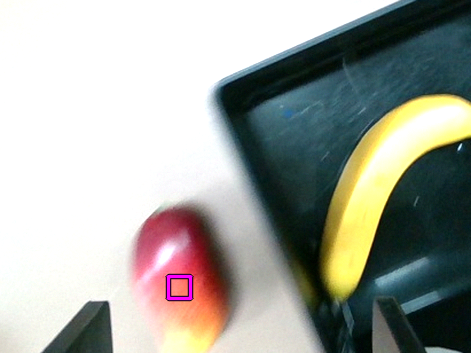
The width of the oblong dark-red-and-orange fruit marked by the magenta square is 65 mm.
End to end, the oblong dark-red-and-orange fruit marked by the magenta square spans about 114 mm.
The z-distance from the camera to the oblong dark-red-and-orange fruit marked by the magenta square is 321 mm.
